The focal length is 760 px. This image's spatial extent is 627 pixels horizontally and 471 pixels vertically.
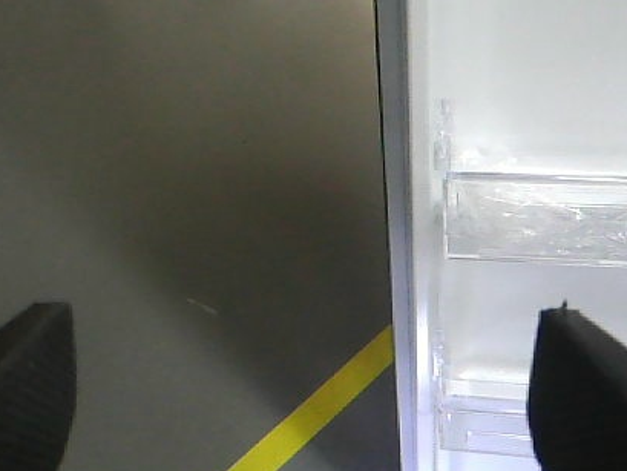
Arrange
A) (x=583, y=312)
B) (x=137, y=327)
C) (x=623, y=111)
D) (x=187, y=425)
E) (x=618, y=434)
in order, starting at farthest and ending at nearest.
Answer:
1. (x=137, y=327)
2. (x=187, y=425)
3. (x=583, y=312)
4. (x=623, y=111)
5. (x=618, y=434)

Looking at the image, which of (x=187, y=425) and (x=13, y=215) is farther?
(x=13, y=215)

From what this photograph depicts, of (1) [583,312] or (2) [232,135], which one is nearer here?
(1) [583,312]

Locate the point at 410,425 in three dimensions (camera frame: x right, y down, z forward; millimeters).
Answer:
(99, 194, 800)

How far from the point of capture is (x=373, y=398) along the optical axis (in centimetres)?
126.3

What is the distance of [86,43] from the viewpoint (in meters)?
2.228

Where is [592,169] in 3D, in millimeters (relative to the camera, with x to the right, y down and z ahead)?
(206, -49, 561)

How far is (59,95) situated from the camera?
6.719 ft

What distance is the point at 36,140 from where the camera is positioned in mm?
1913

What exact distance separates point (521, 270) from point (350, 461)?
2.168ft

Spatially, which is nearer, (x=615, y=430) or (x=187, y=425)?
(x=615, y=430)

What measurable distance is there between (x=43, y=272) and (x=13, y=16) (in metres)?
1.234

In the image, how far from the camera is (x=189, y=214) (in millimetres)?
1636

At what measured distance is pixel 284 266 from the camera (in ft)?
4.893

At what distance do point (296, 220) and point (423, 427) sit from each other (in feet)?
2.756

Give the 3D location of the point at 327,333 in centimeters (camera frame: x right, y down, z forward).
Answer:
(2.4, 17.4, 136.6)

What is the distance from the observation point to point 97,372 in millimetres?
1380

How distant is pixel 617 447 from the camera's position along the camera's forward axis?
96mm

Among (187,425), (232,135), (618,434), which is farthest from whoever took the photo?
(232,135)

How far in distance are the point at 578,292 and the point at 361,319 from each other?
2.505 feet

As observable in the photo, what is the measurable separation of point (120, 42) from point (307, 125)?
763 mm

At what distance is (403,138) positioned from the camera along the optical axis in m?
0.542

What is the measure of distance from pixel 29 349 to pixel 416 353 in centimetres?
61.0
